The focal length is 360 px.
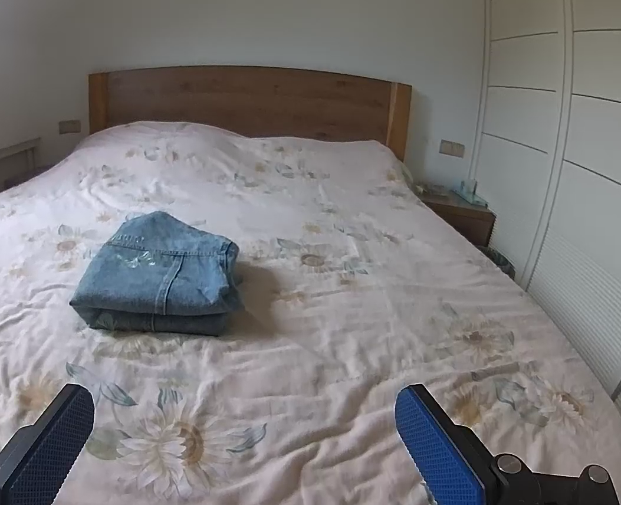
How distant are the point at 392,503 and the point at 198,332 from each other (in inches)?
13.48

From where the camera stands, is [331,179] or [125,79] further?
[125,79]

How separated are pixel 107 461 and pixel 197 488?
3.83 inches

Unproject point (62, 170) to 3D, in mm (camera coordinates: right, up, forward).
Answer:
(-981, 357, 1210)

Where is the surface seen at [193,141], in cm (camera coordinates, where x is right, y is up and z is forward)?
(-47.3, 47.0, 142.2)

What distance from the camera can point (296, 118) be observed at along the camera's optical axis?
1812 mm

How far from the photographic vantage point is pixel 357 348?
0.50 meters

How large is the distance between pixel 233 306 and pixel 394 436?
0.916ft

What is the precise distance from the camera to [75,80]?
1.64 meters

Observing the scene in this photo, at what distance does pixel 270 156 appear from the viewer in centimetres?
146.9

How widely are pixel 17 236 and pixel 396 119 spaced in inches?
69.73

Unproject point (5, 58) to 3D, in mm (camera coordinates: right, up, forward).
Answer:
(-1553, 1111, 1237)

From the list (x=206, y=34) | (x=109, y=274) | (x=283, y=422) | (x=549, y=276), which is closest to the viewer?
(x=283, y=422)

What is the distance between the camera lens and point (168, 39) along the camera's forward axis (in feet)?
5.33

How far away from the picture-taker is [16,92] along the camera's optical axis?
56.02 inches

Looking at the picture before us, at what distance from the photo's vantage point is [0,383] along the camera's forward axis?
1.016ft

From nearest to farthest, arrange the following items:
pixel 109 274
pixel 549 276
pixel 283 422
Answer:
pixel 283 422
pixel 109 274
pixel 549 276

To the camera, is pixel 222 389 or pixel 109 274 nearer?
pixel 222 389

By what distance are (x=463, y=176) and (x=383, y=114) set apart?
0.62 m

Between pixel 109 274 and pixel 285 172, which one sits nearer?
pixel 109 274

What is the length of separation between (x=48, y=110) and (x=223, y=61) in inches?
44.23

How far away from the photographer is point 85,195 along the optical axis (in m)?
0.98

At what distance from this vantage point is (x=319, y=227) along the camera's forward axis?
3.082 feet
